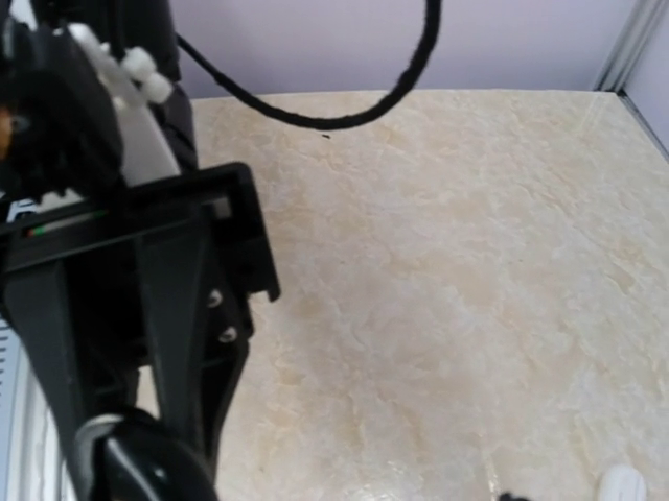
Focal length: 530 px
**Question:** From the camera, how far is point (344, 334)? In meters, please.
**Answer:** 0.469 meters

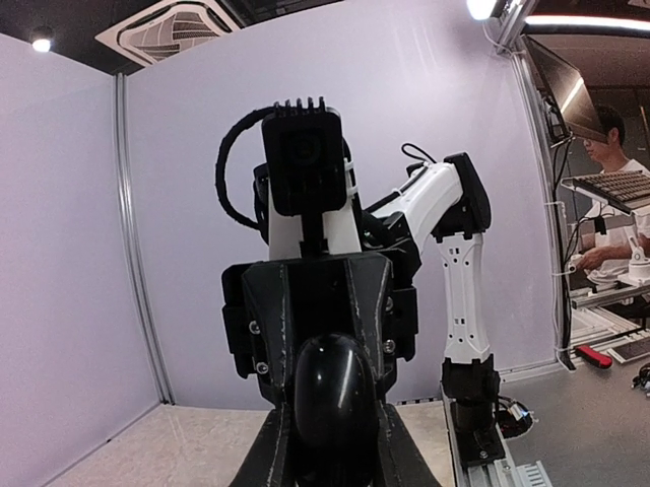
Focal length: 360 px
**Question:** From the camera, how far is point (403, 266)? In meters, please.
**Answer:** 0.186 meters

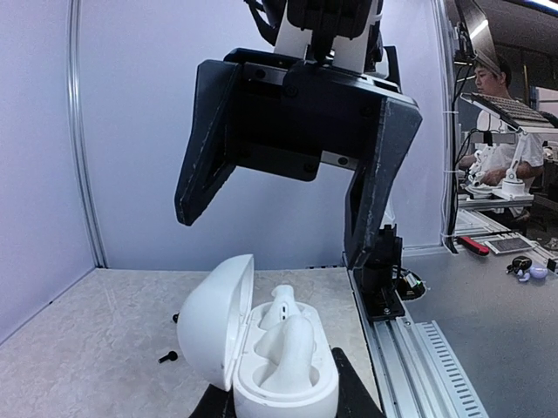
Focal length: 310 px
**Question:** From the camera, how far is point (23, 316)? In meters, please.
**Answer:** 0.517 meters

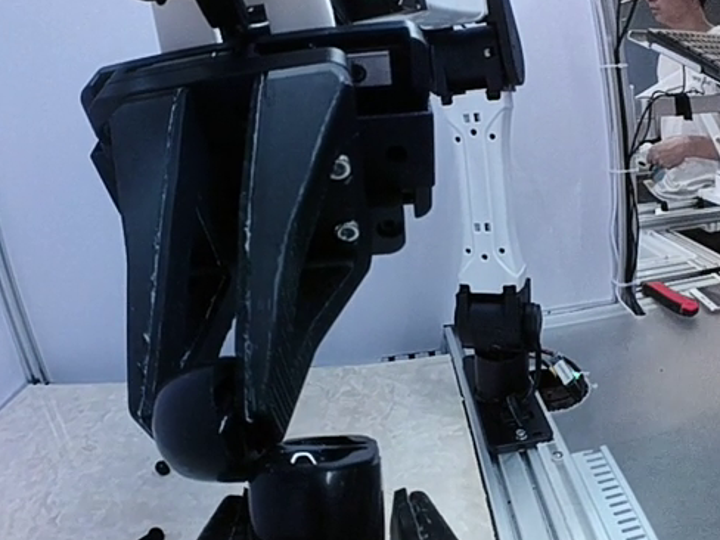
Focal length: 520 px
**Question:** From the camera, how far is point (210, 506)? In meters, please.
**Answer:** 0.468 meters

